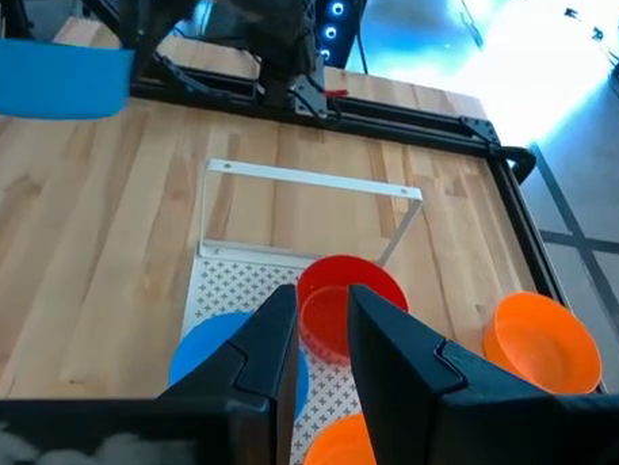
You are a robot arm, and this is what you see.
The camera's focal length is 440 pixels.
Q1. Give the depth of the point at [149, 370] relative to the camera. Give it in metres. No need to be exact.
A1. Approx. 0.40 metres

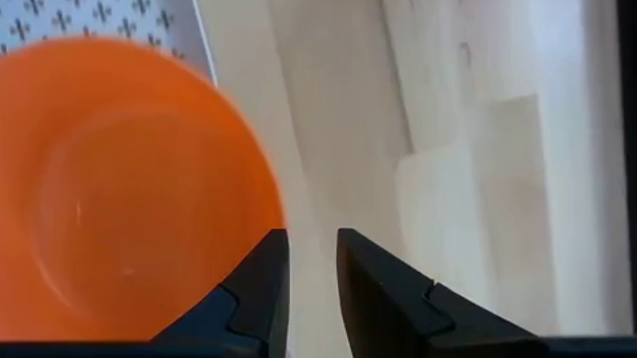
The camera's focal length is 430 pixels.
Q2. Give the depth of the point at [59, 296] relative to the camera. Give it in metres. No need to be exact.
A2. Approx. 0.17 metres

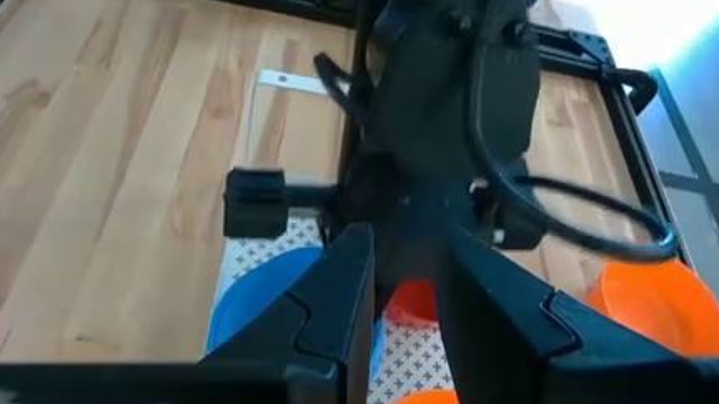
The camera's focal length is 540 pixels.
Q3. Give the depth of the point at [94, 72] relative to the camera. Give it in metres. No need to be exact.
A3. Approx. 0.54 metres

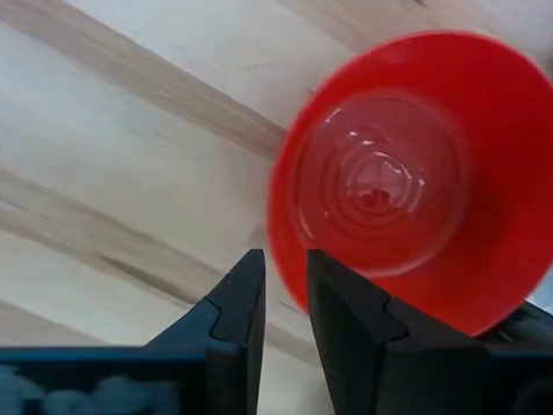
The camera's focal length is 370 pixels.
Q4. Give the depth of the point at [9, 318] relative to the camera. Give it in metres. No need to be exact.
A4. Approx. 0.17 metres

